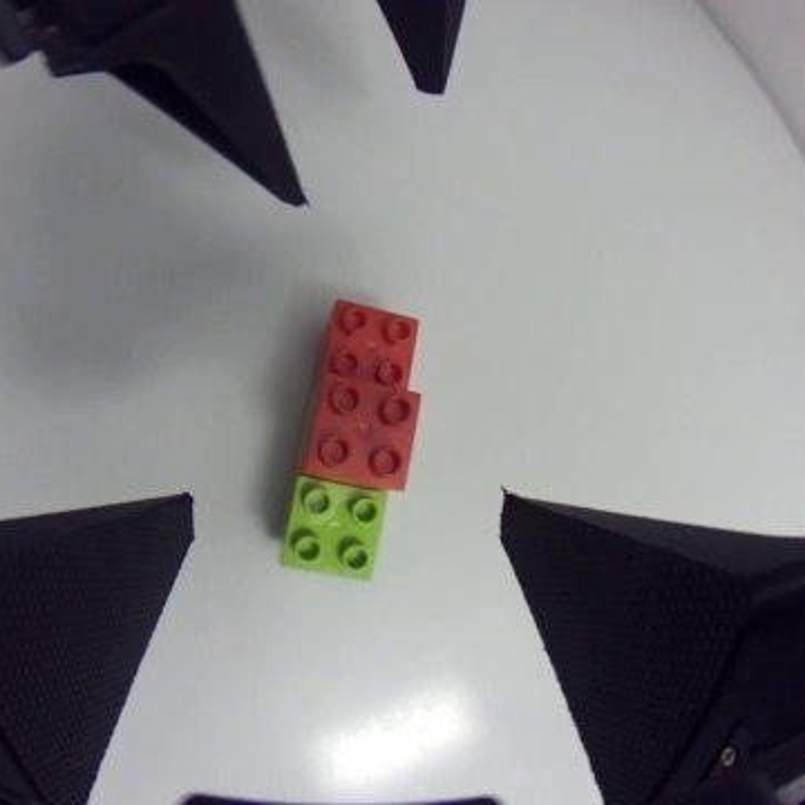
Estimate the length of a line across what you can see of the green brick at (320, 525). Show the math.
Physical size ≈ 3.0 cm
Edges: (288, 519), (378, 536)
Size in pixels = √((378 − 288)² + (536 − 519)²) = 92 px
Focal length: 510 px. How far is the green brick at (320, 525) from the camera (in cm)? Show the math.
Distance = focal length × physical size ÷ size in pixels = 510 × 3.0 ÷ 92 = 16.6 cm
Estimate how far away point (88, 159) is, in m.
0.20
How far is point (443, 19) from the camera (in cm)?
13.4
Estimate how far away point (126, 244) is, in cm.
19.8
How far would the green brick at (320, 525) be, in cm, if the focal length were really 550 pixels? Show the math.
Distance = focal length × physical size ÷ size in pixels = 550 × 3.0 ÷ 92 = 17.9 cm
